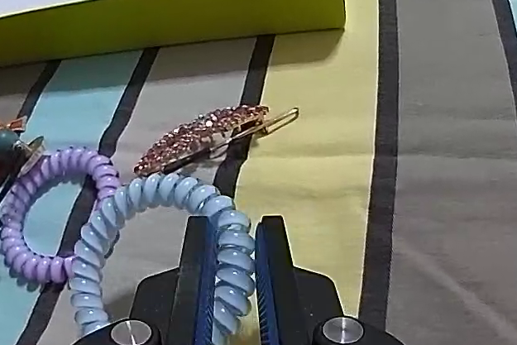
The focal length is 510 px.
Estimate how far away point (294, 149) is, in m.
0.174
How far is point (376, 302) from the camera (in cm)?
13.1
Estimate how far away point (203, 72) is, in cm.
21.0
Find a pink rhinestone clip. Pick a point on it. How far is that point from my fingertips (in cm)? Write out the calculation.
Where the fingertips would meet: at (233, 246), depth ~ 12.9 cm
Pink rhinestone clip: at (208, 129), depth ~ 18.6 cm
Ahead = object depth - fingertip depth = 18.6 - 12.9 = 5.7 cm
Right of the fingertips ~ -0.9 cm
Down from the fingertips ~ -2.8 cm
Straight-line distance = sqrt(ahead**2 + right**2 + down**2) = sqrt(5.7**2 + (-0.9)**2 + (-2.8)**2) = 6.4 cm
